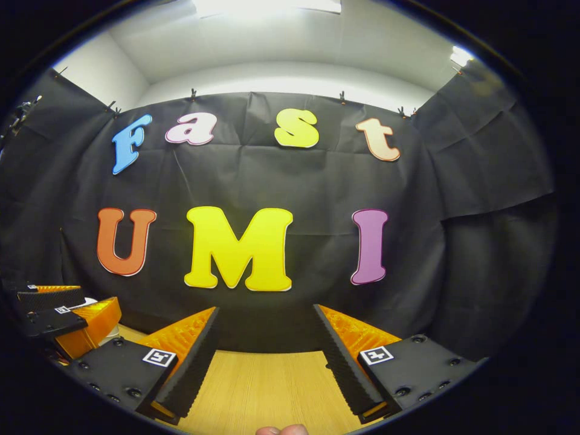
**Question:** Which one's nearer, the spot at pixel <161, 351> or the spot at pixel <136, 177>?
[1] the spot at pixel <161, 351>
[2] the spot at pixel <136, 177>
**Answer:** 1

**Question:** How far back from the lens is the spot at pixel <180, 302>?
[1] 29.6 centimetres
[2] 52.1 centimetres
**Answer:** 2

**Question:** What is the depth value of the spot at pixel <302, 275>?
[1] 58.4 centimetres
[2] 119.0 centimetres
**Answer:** 1

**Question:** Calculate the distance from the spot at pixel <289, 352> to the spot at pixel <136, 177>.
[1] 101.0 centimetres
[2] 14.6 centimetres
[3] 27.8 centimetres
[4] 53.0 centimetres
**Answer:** 1

